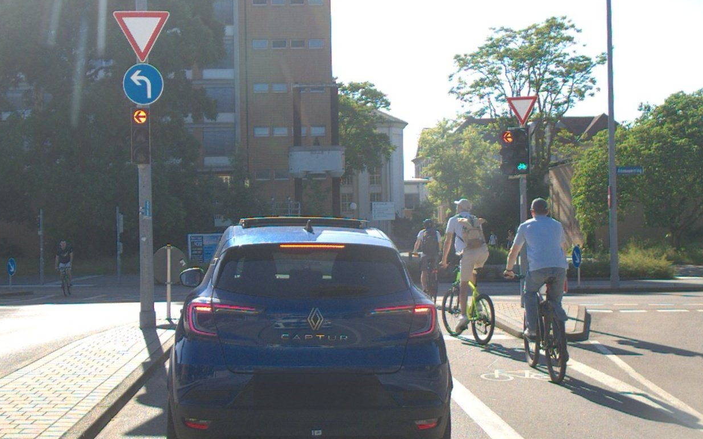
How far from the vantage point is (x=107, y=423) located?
7100 millimetres

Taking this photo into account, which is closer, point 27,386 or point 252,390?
point 252,390

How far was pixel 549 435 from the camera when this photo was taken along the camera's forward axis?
7.07 meters

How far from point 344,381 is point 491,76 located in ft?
229

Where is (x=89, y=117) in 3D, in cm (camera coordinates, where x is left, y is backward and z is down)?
(1439, -4983, -536)

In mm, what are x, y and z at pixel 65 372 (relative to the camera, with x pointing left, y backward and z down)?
(2882, -9107, 1472)

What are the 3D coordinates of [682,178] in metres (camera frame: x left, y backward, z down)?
(-15.49, -43.78, -1.86)

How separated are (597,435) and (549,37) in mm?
62764

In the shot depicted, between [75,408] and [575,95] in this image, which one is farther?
[575,95]

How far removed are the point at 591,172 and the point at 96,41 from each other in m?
28.1

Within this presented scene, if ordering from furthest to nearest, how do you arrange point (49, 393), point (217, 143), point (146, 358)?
point (217, 143), point (146, 358), point (49, 393)

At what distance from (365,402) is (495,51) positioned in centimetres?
6658

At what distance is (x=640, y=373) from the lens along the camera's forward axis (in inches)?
399

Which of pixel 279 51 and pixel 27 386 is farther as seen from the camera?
pixel 279 51

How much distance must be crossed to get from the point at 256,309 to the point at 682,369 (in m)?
6.86

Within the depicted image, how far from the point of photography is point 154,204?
172ft

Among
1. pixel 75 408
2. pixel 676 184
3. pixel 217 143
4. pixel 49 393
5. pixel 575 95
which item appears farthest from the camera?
pixel 217 143

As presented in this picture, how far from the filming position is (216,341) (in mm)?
5306

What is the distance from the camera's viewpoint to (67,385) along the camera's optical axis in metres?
8.41

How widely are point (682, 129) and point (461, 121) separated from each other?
2682cm

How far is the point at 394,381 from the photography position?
5325mm

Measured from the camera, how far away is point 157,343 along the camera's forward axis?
38.0 ft

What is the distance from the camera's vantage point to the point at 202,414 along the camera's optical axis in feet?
17.1
